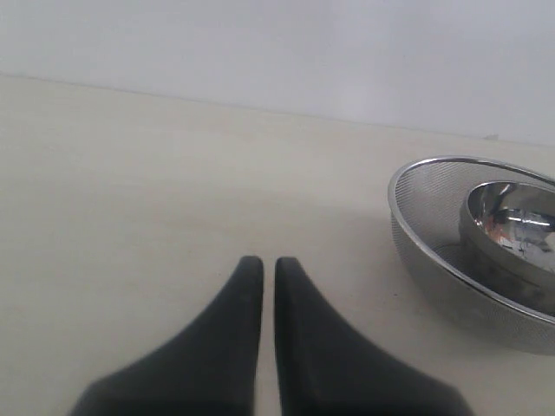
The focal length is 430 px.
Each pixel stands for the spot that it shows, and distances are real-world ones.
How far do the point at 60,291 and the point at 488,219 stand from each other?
1.139ft

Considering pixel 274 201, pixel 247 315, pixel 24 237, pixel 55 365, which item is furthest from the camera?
pixel 274 201

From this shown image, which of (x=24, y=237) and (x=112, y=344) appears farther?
(x=24, y=237)

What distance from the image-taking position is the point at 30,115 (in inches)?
21.27

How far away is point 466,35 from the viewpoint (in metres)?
0.564

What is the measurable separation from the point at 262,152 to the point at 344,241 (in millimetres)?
179

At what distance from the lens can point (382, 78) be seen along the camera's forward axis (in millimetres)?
604

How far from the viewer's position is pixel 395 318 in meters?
0.332

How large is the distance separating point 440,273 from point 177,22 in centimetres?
47.7

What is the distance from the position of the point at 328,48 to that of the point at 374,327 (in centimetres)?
39.8

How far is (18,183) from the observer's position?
16.54 inches

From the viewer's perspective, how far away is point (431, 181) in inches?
15.61

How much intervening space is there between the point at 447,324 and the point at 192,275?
0.204m

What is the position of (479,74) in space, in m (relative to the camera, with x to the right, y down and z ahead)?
(0.280, -0.156, 0.591)

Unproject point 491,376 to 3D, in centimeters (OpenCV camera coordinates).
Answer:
(15.0, 13.1, 29.9)

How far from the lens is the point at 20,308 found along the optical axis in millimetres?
299

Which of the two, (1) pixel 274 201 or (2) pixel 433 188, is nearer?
(2) pixel 433 188

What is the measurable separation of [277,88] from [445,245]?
0.343 m

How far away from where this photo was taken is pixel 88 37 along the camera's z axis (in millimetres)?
606

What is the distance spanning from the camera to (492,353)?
0.317m

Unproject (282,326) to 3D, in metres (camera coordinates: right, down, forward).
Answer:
(0.001, 0.026, 0.082)

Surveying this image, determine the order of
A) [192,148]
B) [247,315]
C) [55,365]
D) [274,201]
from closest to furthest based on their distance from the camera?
[247,315], [55,365], [274,201], [192,148]
